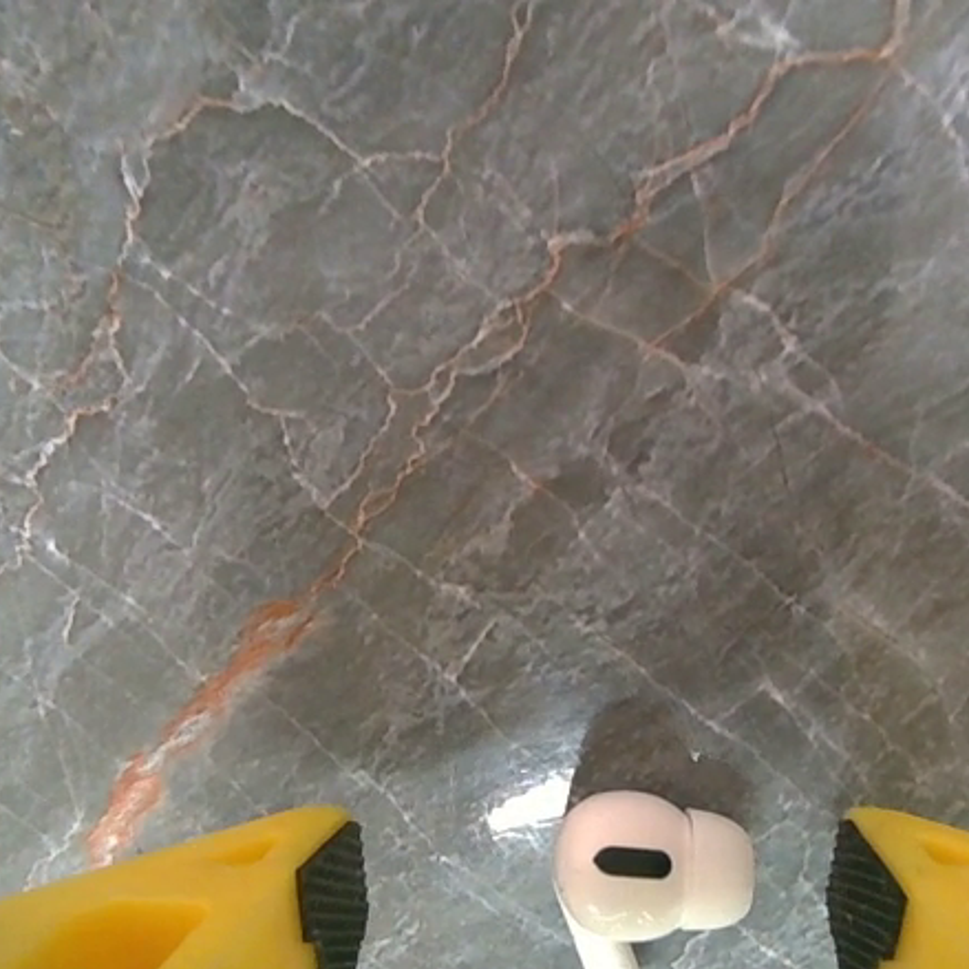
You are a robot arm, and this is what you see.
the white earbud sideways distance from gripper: right by 0.2 in
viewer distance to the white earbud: 3.5 in
